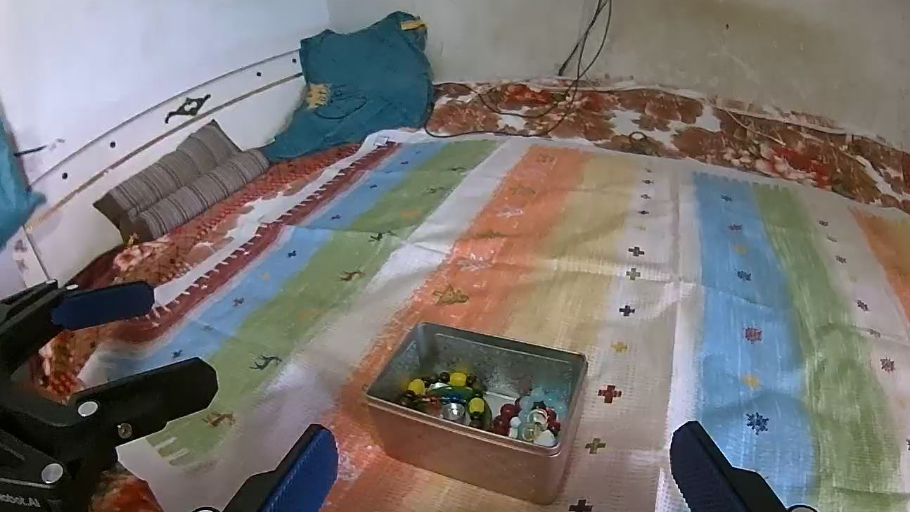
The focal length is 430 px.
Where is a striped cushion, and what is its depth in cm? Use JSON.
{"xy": [232, 173], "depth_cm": 77.6}
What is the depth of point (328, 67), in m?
1.04
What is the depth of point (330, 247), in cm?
56.7
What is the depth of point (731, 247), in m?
0.53
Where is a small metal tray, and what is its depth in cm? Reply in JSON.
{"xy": [517, 468], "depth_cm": 26.7}
